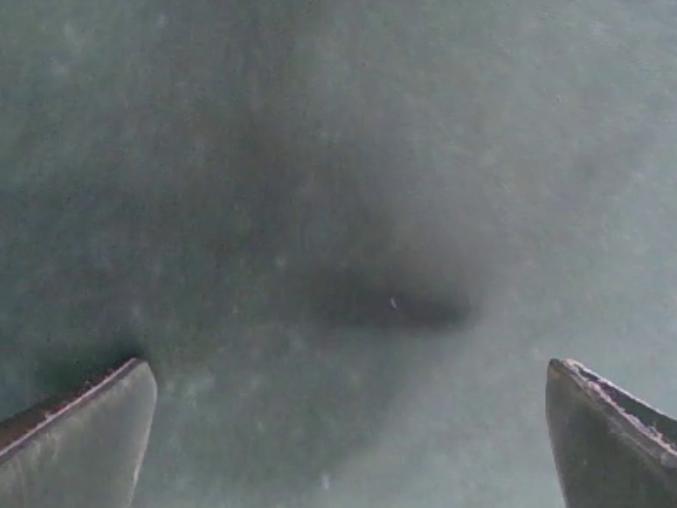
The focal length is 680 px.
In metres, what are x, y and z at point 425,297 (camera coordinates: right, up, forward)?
(0.022, -0.011, 0.172)

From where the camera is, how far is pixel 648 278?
19.8 centimetres

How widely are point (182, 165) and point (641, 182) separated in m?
0.122

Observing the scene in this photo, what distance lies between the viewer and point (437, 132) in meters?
0.152

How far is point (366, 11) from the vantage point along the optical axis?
134 mm

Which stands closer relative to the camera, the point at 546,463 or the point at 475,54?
the point at 475,54

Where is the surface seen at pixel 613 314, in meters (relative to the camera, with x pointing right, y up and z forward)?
(0.084, -0.018, 0.200)

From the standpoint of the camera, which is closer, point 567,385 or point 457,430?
point 567,385

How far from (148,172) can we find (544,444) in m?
0.154

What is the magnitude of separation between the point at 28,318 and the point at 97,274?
0.016 metres

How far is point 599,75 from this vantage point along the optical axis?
0.524ft

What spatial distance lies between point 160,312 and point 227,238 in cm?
2.2

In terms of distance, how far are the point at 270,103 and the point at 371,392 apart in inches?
3.27

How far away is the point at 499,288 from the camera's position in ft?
0.587

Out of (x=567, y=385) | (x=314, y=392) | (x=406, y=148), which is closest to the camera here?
(x=567, y=385)

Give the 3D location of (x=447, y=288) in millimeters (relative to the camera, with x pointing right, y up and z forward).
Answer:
(28, -9, 173)

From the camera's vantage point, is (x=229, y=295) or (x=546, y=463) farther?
(x=546, y=463)

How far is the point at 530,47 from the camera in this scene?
15.0 centimetres

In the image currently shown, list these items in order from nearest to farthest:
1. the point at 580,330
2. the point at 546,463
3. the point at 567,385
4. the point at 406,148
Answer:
the point at 567,385
the point at 406,148
the point at 580,330
the point at 546,463

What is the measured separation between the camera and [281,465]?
18.1cm

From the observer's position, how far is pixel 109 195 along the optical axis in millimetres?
134

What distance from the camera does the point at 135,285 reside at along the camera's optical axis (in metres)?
0.144

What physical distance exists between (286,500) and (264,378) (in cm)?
4.3
